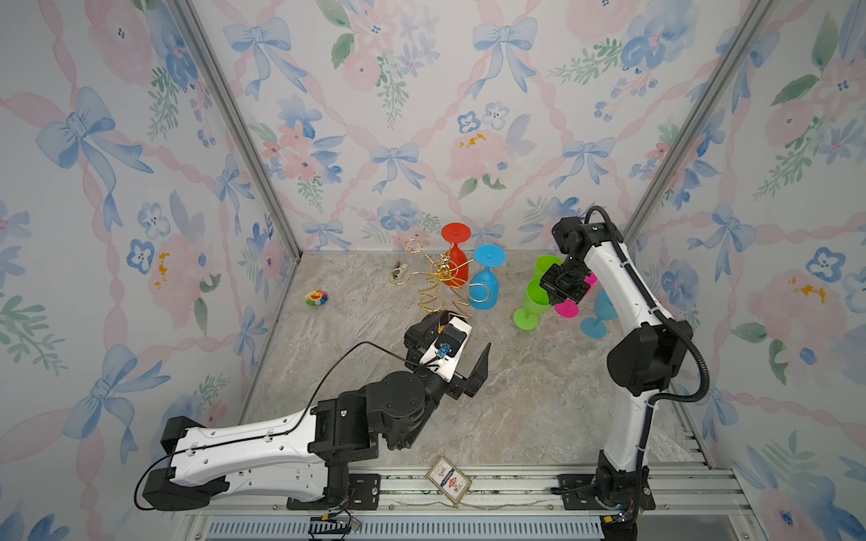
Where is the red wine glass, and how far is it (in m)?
(454, 233), 0.854 m
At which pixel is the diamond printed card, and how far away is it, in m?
(443, 474), 0.769 m
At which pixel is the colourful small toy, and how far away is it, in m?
(316, 298), 1.086 m
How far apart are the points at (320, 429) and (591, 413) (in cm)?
71.8
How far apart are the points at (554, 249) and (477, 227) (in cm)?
32.2
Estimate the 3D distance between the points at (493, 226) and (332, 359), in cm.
68.9
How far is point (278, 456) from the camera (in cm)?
42.0
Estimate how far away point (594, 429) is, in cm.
85.1
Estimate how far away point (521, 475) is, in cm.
79.3
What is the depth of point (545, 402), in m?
0.892
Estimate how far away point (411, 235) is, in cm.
120.8
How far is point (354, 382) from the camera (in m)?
0.925
